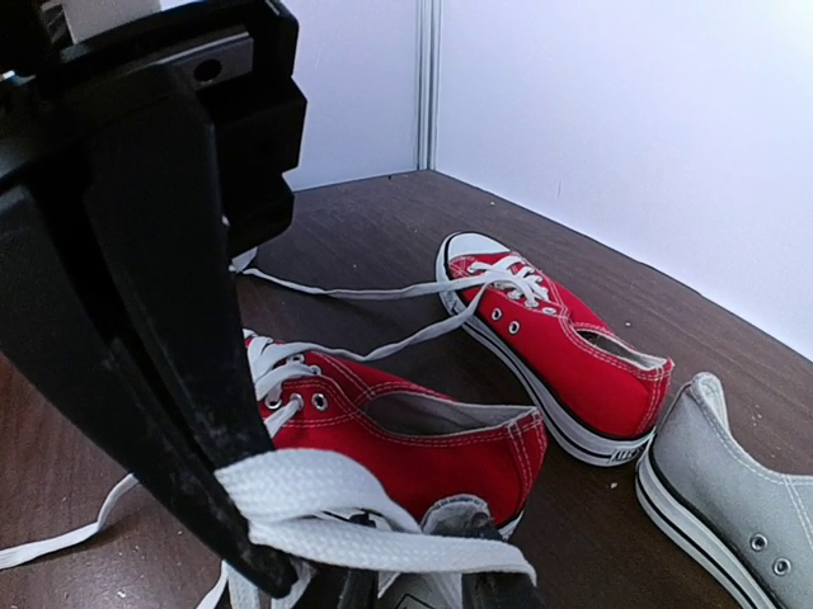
Operator: how far sideways is the grey shoe located at column 738, row 514 from the tool tip
Measure in cm. Roughly is fine. Reply in plain English.
Robot: Seen from the wrist camera, the grey shoe located at column 738, row 514 is offset from the fingertips by 15 cm right.
Operator: which way to nudge the arm for the red sneaker located at column 600, row 390, left or right
Reply in plain English.
Robot: To bring the tool in line with the red sneaker located at column 600, row 390, nudge it right.
Operator: What is the forward (approach-axis) distance from the jaw tips to the red sneaker located at column 600, row 390? Measure in cm. Roughly is fine. Reply in plain English.
Robot: Projected onto the approach axis, the distance from the fingertips to the red sneaker located at column 600, row 390 comes to 11 cm.
Operator: How far forward until the jaws are level with the grey shoe located at column 738, row 514? Measure in cm. Roughly is fine. Reply in plain English.
Robot: The approach-axis offset between the TCP and the grey shoe located at column 738, row 514 is 3 cm.
